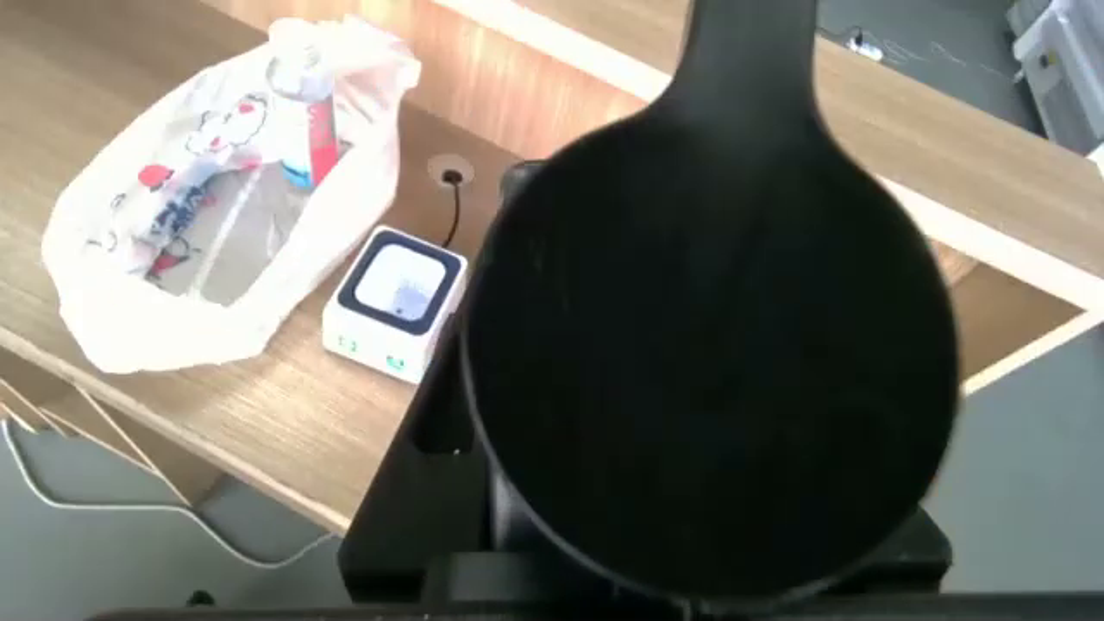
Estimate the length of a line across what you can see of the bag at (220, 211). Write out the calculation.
Real size ≈ 37.2 cm
Endpoints: (83, 349), (394, 38)
Apparent size = √((394 - 83)² + (349 - 38)²) = 440 px
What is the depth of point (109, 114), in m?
0.614
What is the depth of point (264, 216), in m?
0.576
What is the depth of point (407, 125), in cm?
70.2
